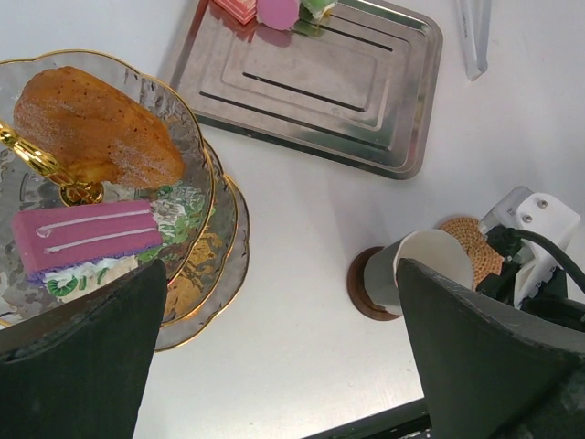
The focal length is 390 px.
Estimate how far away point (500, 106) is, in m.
0.564
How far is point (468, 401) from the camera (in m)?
0.094
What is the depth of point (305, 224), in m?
0.485
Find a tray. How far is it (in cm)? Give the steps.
Location: (320, 89)
Opposite edges: (181, 29), (432, 103)
Size in the image = √((432 - 181)² + (103 - 29)²) = 262 px
Physical size ≈ 35.3 cm
Depth = focal length × physical size / size in the image = 390 × 35.3 / 262 = 52.5 cm
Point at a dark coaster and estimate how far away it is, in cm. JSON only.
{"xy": [374, 311], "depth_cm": 47.1}
